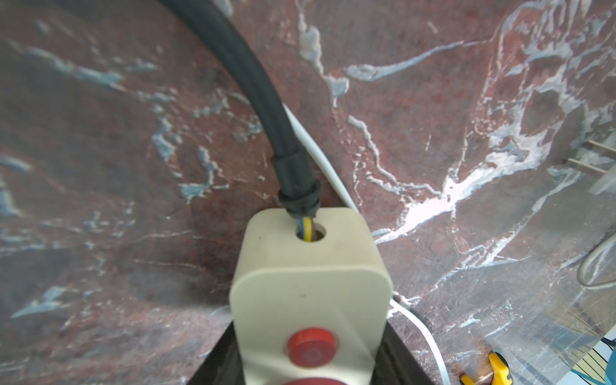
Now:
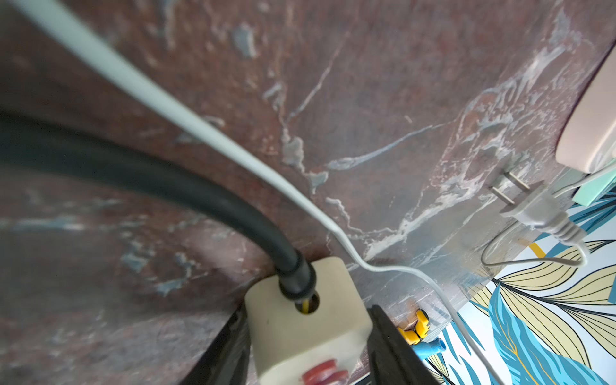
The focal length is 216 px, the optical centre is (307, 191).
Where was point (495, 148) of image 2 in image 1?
[556, 94]
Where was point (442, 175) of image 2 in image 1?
[489, 118]
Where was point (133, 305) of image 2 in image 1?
[159, 205]
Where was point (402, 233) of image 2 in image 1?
[448, 200]
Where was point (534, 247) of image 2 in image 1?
out of view
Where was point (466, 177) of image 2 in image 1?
[522, 131]
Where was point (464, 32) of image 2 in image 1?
out of view
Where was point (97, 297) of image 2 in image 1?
[129, 182]
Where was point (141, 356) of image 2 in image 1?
[162, 285]
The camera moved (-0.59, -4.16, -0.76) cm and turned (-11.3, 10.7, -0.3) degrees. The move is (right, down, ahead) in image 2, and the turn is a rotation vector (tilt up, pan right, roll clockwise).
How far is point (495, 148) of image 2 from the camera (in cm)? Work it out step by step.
Match in image 1: (556, 94)
Lens distortion: small
Without the rotation = (556, 94) rotated by (11.3, -10.7, 0.3) degrees = (497, 62)
Disparity in y = 62 - 148 = -86 px
Pixels from centre = 62 - 191 = -129 px
Depth = (focal length × move down - pixels from centre × move ahead) / disparity = (216 × (-4.16) - (-129) × (-0.76)) / (-86) = (-898.56 - 98.04) / (-86) = -996.6 / (-86) = 11.6 cm
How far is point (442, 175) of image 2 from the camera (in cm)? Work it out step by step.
Match in image 1: (489, 118)
Lens distortion: small
Without the rotation = (489, 118) rotated by (11.3, -10.7, 0.3) degrees = (441, 81)
Disparity in y = 81 - 175 = -94 px
Pixels from centre = 81 - 191 = -110 px
Depth = (focal length × move down - pixels from centre × move ahead) / disparity = (216 × (-4.16) - (-110) × (-0.76)) / (-94) = (-898.56 - 83.6) / (-94) = -982.16 / (-94) = 10.4 cm
